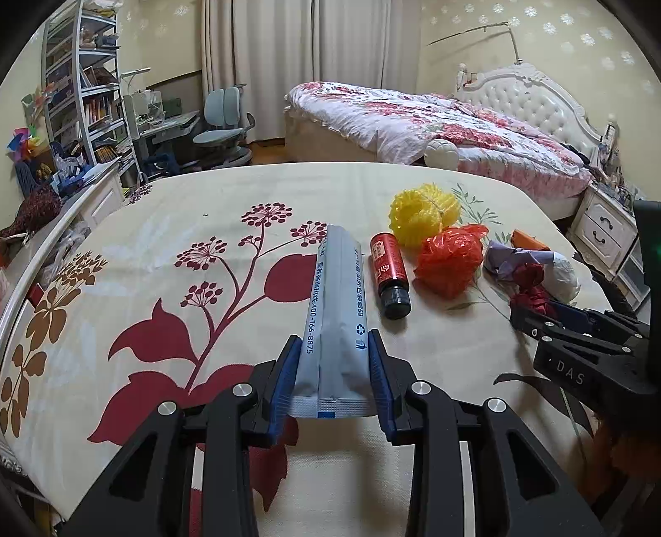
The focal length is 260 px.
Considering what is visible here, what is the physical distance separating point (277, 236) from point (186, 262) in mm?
93

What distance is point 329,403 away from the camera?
93mm

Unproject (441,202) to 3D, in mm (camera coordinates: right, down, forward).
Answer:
(101, -62, 215)

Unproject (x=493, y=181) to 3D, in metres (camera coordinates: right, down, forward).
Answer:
(0.306, -0.168, 0.394)

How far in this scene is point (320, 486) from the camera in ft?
0.31

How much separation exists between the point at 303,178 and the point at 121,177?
67.40 inches

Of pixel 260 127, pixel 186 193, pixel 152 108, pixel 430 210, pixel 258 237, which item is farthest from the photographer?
pixel 260 127

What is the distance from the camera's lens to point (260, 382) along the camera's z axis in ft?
0.27

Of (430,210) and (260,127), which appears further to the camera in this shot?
(260,127)

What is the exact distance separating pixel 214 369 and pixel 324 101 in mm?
1382

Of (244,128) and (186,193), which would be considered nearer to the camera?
(186,193)

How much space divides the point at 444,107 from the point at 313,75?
1.43m

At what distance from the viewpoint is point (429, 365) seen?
0.476 feet

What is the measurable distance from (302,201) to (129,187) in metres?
1.80

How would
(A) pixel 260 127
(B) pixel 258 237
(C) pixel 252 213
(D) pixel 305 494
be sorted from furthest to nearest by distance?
1. (A) pixel 260 127
2. (C) pixel 252 213
3. (B) pixel 258 237
4. (D) pixel 305 494

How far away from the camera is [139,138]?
51.56 inches

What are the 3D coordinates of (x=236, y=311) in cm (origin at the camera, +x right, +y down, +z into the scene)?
(-6.8, 3.1, 17.7)

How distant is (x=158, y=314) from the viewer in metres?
0.17

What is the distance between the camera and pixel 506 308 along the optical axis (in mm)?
177

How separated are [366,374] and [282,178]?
1.046 ft

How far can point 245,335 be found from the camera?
163 mm

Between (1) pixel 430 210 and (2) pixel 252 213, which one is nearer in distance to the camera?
(1) pixel 430 210

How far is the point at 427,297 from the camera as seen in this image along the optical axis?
18.7 cm
